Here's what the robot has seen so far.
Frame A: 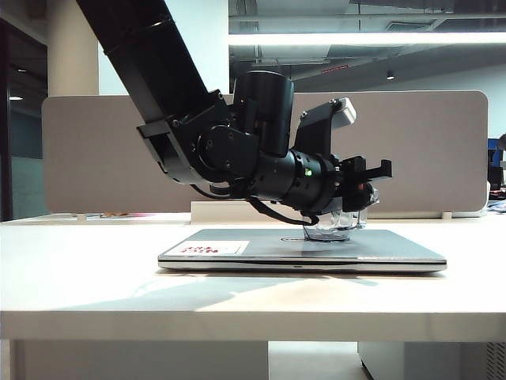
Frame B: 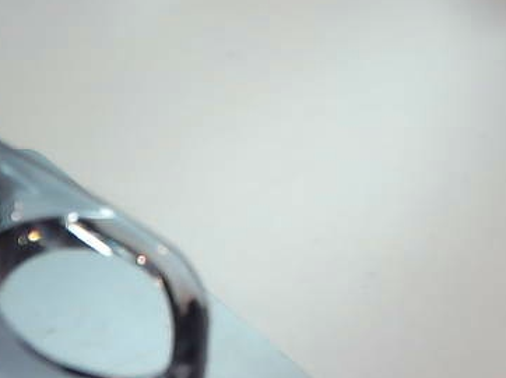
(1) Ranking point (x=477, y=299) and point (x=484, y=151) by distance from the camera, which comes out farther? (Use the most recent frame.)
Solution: point (x=484, y=151)
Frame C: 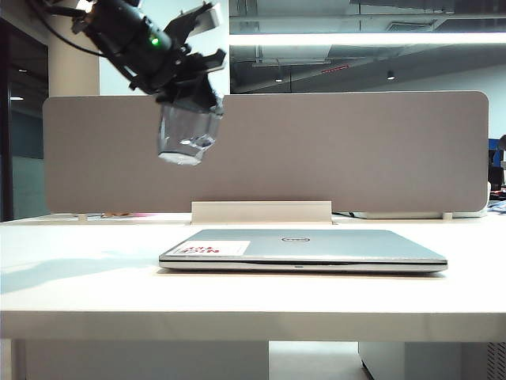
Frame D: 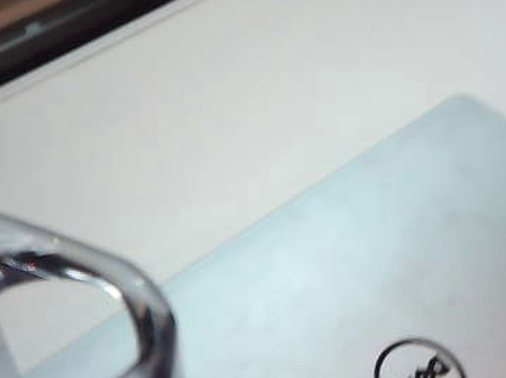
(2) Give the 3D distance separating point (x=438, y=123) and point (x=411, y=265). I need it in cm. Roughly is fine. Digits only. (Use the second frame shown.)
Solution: 12
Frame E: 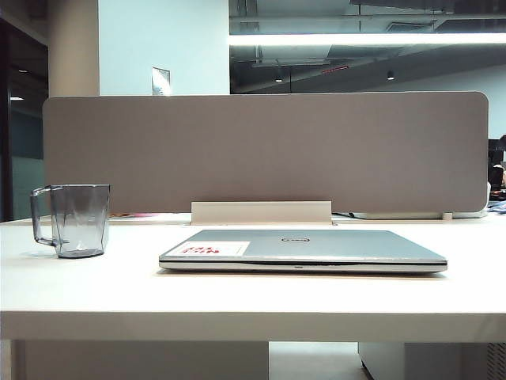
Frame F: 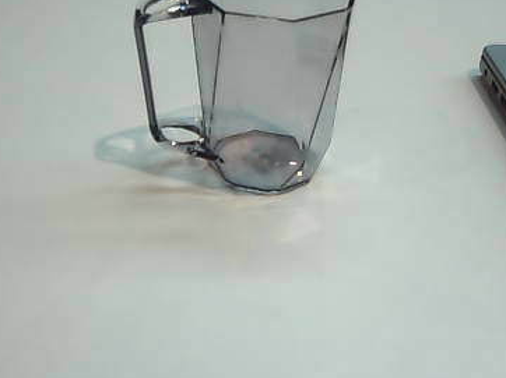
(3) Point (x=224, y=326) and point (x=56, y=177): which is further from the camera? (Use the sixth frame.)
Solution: point (x=56, y=177)
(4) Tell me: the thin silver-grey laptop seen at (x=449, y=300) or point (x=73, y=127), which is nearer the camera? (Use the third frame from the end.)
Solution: thin silver-grey laptop seen at (x=449, y=300)
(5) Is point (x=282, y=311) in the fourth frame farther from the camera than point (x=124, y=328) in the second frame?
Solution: yes
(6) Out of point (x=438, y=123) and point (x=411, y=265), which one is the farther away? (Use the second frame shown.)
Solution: point (x=438, y=123)
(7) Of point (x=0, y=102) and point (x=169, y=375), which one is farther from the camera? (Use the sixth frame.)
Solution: point (x=0, y=102)
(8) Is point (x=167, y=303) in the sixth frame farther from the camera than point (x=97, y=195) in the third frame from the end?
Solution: no
